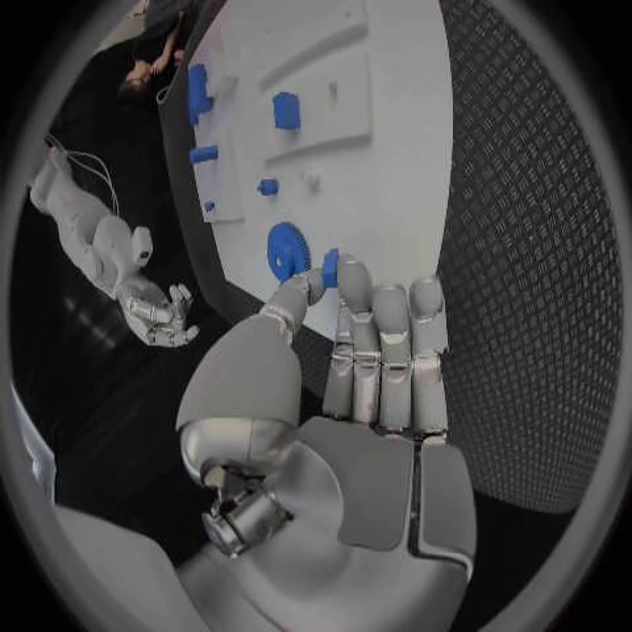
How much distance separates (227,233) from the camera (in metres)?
0.277

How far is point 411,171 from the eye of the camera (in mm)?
93

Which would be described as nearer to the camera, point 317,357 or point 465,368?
point 465,368

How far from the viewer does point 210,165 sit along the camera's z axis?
20.5cm

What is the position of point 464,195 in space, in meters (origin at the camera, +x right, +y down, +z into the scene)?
(0.091, -0.061, 0.081)

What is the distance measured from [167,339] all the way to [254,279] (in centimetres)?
19.2

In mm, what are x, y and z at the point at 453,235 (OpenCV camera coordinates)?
(90, -44, 96)

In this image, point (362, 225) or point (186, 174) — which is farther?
point (186, 174)

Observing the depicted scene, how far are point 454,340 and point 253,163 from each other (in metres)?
0.247

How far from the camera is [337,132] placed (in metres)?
0.101

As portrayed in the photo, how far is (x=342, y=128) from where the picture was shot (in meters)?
0.097

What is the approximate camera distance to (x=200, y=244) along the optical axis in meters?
0.404

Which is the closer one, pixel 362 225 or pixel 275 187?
pixel 362 225

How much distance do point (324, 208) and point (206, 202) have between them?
24.8 cm

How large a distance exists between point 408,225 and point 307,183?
0.084 metres

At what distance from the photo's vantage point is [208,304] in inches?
22.87

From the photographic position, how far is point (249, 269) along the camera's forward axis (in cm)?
27.4

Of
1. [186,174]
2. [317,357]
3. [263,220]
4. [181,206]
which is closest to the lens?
[263,220]

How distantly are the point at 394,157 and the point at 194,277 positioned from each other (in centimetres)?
70.9

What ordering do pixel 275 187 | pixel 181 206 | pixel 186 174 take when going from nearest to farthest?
pixel 275 187, pixel 186 174, pixel 181 206

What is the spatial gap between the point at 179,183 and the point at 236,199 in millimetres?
361

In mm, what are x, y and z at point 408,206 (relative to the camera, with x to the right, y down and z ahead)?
(61, -60, 105)

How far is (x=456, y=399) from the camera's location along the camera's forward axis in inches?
5.51
